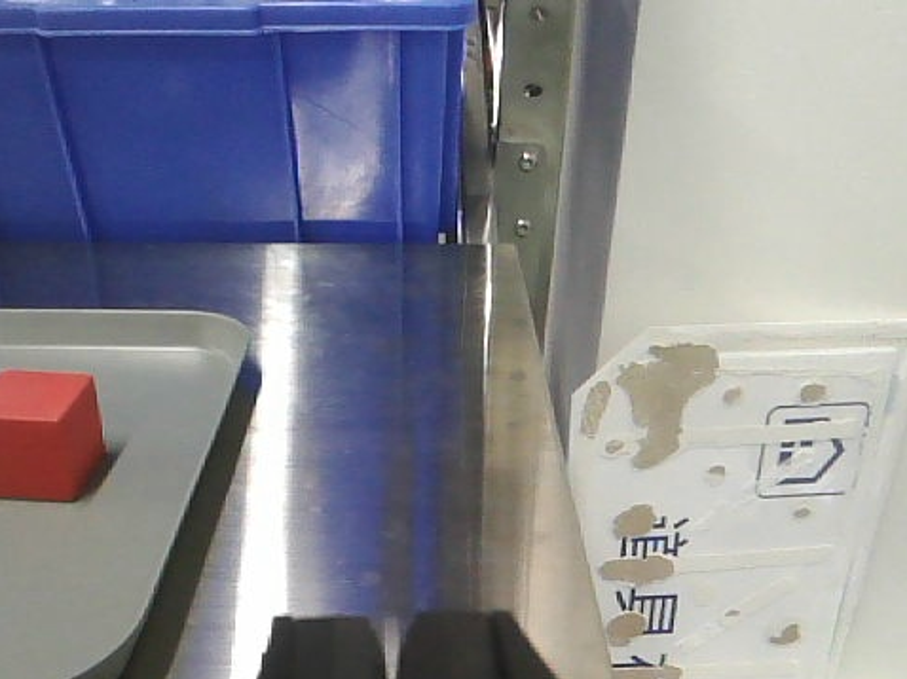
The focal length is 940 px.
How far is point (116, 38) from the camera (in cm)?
51.1
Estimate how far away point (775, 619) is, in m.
0.955
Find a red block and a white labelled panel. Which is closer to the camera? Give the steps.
Red block: pixel (33, 435), depth ~ 31.7 cm
White labelled panel: pixel (733, 569), depth ~ 92.3 cm
Compare the depths: 31.7 < 92.3
Answer: red block
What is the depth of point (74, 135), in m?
0.549
